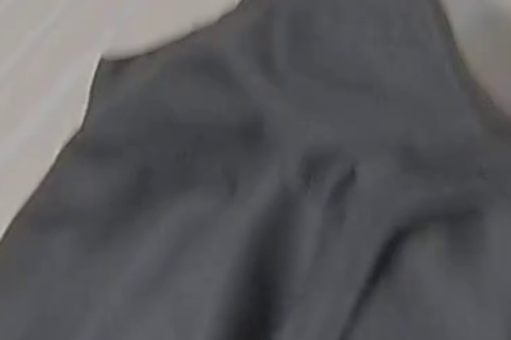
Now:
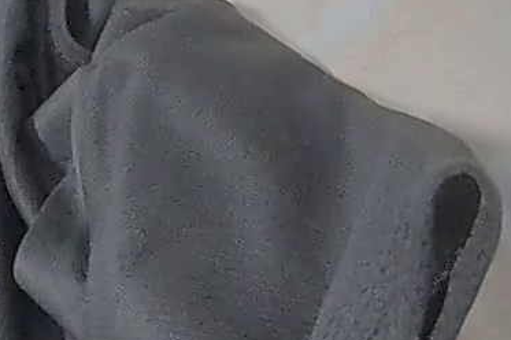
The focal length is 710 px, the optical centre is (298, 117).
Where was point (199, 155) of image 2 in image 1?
out of view
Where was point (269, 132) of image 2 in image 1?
out of view
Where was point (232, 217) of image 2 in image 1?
out of view
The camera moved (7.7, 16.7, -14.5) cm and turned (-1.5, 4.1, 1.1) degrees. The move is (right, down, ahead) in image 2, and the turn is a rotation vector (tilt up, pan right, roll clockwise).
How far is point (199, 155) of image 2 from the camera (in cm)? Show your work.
In image 1: out of view, so can't triangulate
Depth ≈ 16.1 cm
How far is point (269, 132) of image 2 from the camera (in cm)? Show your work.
In image 1: out of view, so can't triangulate
Depth ≈ 16.2 cm
